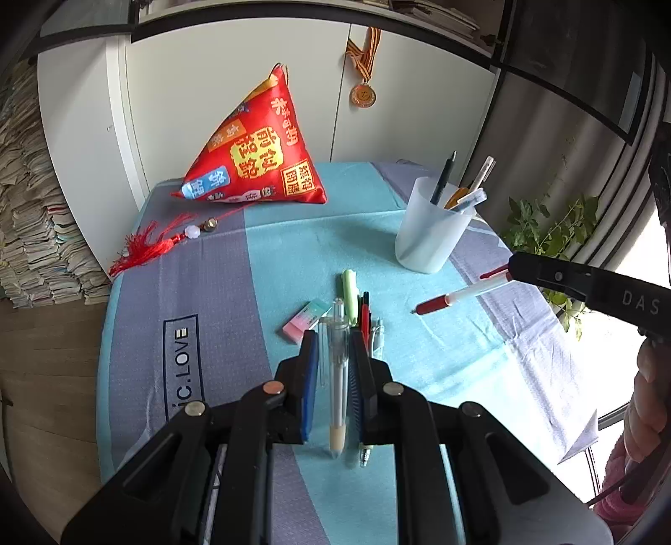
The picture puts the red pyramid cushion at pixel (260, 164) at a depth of 279 millimeters.
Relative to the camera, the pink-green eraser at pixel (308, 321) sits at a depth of 230 millimeters.
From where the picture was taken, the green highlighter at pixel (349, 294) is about 258 millimeters away.
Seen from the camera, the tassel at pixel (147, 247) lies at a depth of 263 millimeters.
